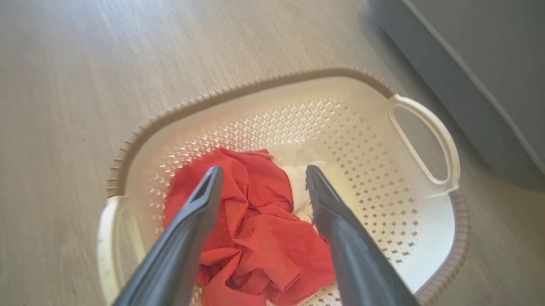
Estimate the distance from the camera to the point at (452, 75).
About 36.2 cm

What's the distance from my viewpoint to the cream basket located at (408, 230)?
About 24.0 cm

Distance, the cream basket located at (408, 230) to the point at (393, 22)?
About 41.1 cm

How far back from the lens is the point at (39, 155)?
About 29.0 cm

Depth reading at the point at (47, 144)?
About 29.7 cm

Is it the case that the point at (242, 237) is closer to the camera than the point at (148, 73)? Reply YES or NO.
YES

